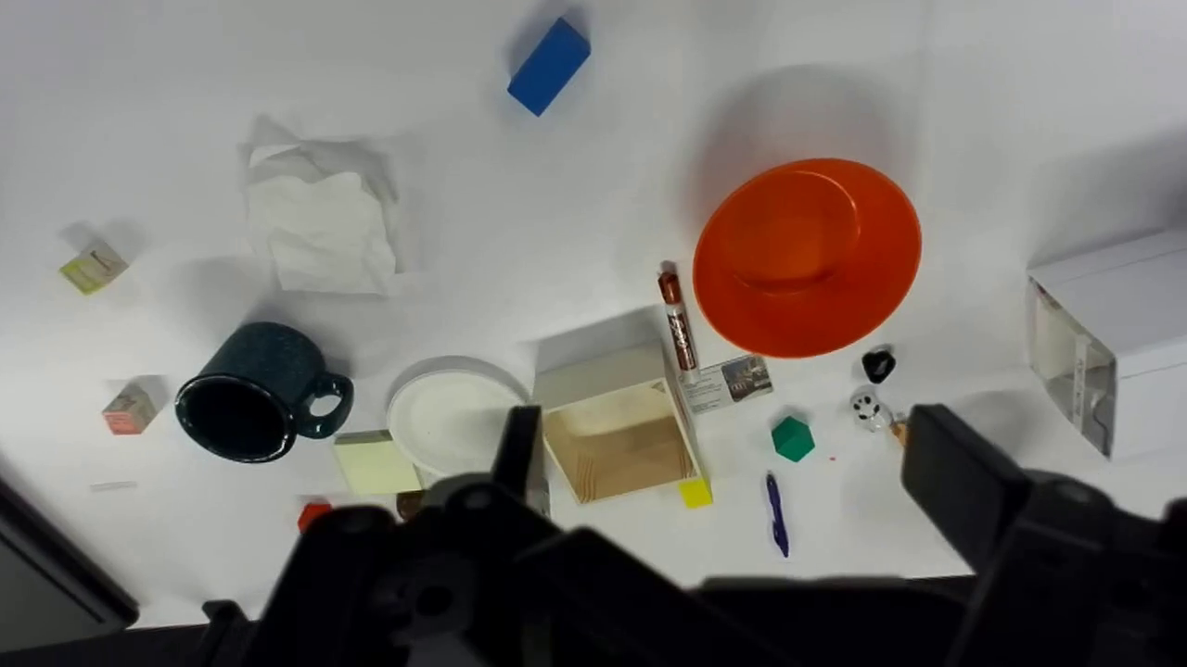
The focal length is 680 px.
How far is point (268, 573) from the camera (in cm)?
87.2
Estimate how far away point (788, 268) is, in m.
0.59
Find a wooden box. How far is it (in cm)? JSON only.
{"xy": [624, 383], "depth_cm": 61.1}
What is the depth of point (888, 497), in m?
0.77
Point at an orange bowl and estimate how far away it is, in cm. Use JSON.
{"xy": [805, 262], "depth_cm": 58.9}
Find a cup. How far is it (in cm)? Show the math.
Pixel: (245, 415)
Edge pixels: (215, 353), (297, 434)
Apparent size = sqrt((297 - 215)^2 + (434 - 353)^2) = 115 px
Physical size: about 10.0 cm
Distance = focal length * physical size / apparent size = 680 * 10.0 / 115 = 59.1 cm
